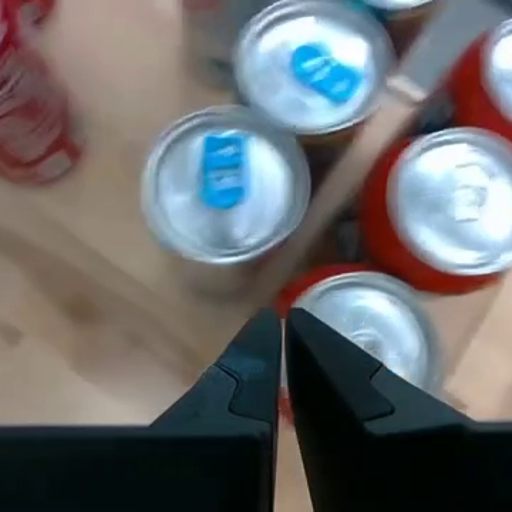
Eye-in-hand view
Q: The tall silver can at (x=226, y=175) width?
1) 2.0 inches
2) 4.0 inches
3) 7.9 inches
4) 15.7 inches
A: 1)
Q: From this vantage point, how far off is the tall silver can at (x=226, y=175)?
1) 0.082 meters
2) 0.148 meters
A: 2)
